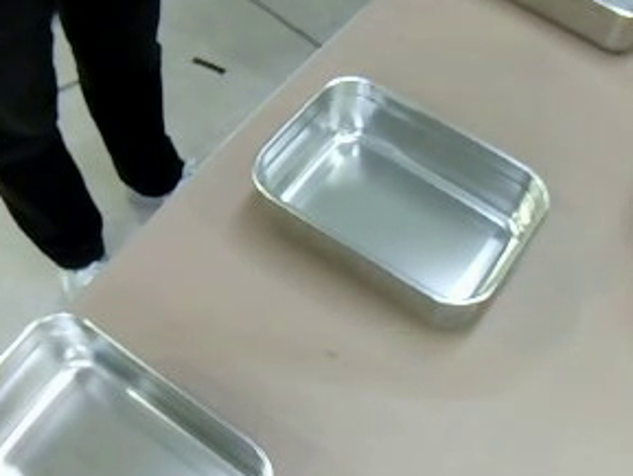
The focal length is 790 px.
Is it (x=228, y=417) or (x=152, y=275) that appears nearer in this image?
(x=228, y=417)

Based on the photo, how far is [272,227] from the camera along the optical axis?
0.576 meters

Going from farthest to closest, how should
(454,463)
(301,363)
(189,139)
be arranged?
(189,139) → (301,363) → (454,463)

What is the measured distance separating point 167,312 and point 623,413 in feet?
1.049

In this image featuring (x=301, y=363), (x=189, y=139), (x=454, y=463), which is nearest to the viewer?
(x=454, y=463)

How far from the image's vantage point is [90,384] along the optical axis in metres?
0.506

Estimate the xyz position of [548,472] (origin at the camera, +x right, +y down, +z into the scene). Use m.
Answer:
(0.149, 0.150, 0.481)

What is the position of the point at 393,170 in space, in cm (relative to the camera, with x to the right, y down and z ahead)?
(5.8, -5.2, 60.2)

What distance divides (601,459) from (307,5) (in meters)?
1.700

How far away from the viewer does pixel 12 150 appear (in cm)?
117.3

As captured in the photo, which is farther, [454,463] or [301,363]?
[301,363]

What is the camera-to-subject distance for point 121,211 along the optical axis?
5.508 ft

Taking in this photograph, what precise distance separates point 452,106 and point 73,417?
1.246 feet

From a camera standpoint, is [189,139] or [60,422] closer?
[60,422]

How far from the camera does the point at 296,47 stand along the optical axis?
1.925 metres

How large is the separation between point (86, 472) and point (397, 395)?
0.208 meters

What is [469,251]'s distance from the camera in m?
0.567

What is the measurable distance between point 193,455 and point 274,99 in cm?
29.7

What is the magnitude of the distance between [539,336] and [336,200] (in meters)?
0.178

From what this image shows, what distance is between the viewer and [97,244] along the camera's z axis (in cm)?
150.9

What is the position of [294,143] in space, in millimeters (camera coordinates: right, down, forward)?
(-16, -68, 571)

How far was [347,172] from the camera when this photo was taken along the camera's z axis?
0.599 meters

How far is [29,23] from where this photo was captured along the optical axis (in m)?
0.966
